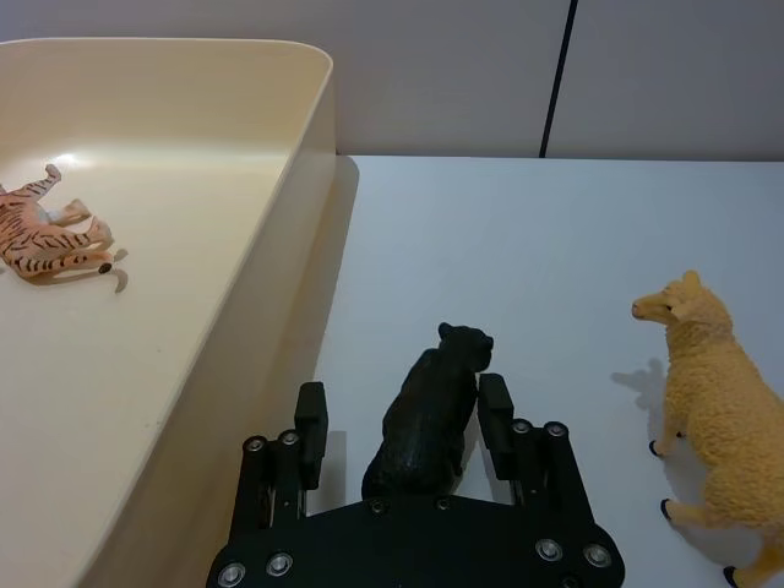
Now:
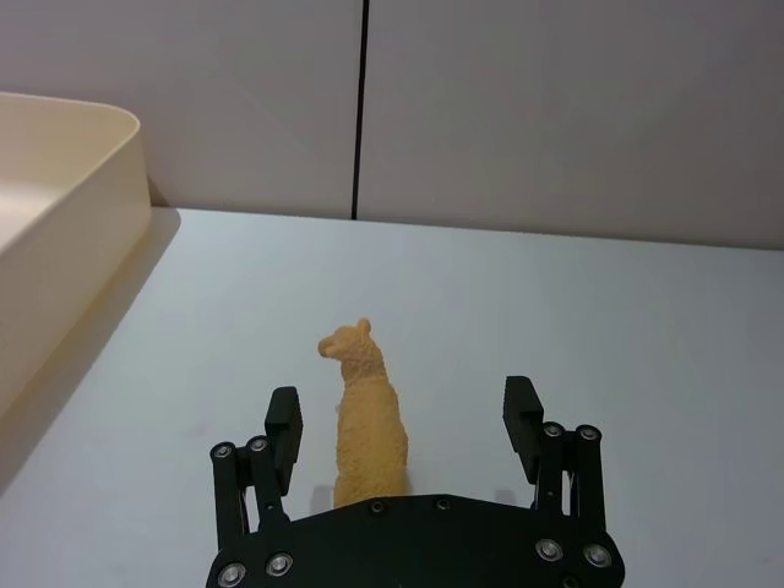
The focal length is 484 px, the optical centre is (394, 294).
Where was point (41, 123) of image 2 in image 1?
[219, 67]
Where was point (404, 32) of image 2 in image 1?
out of view
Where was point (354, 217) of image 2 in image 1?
[543, 155]
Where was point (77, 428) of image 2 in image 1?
[329, 400]
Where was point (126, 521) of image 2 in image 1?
hidden
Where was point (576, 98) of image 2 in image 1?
out of view
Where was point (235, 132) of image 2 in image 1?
[420, 62]
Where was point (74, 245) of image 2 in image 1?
[302, 196]
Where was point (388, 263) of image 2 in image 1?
[602, 206]
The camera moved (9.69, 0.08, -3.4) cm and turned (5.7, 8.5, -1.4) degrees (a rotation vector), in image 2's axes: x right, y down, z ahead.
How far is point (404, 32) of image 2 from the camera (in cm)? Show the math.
Same point in image 1: out of view, so can't triangulate
Estimated depth ≈ 34.0 cm
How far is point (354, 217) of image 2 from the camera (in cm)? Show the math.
Same point in image 1: (543, 155)
Lens distortion: small
With the camera's turn undone = (543, 155) rotated by (-5.7, -8.5, 1.4) degrees = (467, 212)
Shift in x = 467 - 354 = 113 px
Pixels from centre = 467 - 394 = 73 px
Depth = (focal length * move right - pixels from centre * move ahead) / shift = (484 * 9.69 - 73 * (-3.4)) / 113 = (4689.96 - (-248.2)) / 113 = 4938.16 / 113 = 43.7 cm
